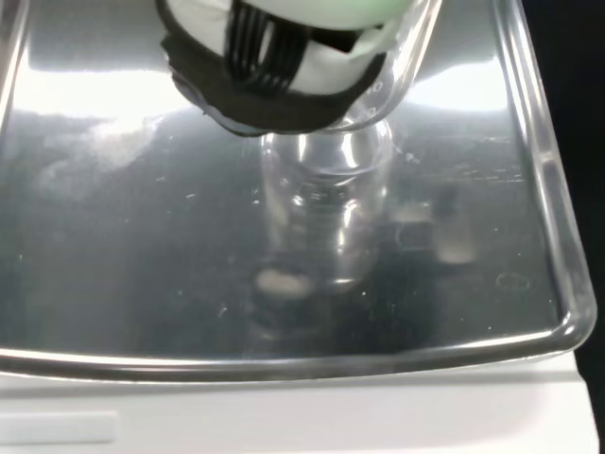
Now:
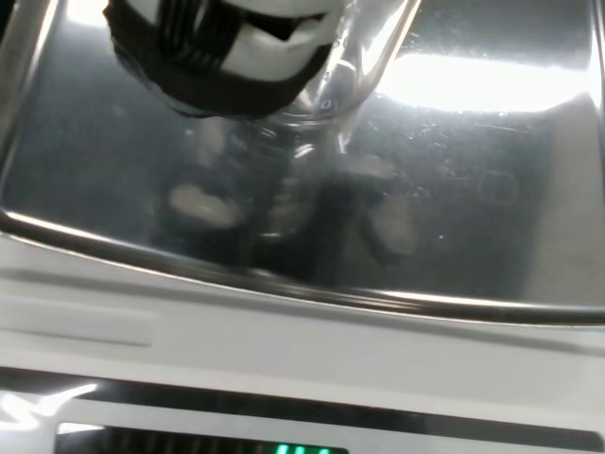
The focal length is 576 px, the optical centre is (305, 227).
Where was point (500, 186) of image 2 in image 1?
[420, 233]
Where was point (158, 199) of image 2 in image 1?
[98, 308]
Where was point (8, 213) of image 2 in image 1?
out of view
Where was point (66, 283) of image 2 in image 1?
[35, 395]
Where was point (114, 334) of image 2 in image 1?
[80, 435]
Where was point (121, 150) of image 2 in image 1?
[64, 271]
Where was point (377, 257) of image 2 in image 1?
[304, 325]
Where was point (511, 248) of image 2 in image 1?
[436, 291]
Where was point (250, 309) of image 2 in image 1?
[199, 392]
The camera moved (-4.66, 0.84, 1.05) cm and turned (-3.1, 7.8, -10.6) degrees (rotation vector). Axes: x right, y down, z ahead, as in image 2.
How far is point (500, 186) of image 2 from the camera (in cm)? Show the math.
In image 1: (420, 233)
Lens distortion: small
Without the rotation = (420, 233) rotated by (3.1, -7.8, 10.6) degrees = (340, 216)
Disparity in x = 340 − 500 = -160 px
Pixels from centre = 340 − 305 = 35 px
Depth = (focal length × move right − pixels from centre × move ahead) / disparity = (576 × (-4.66) − 35 × 1.05) / (-160) = (-2684.16 − 36.75) / (-160) = -2720.91 / (-160) = 17.0 cm
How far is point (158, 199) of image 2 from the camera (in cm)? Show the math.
In image 1: (98, 308)
Lens distortion: small
Without the rotation = (98, 308) rotated by (3.1, -7.8, 10.6) degrees = (-4, 231)
Disparity in x = -4 − 158 = -162 px
Pixels from centre = -4 − 305 = -309 px
Depth = (focal length × move right − pixels from centre × move ahead) / disparity = (576 × (-4.66) − (-309) × 1.05) / (-162) = (-2684.16 − (-324.45)) / (-162) = -2359.71 / (-162) = 14.6 cm
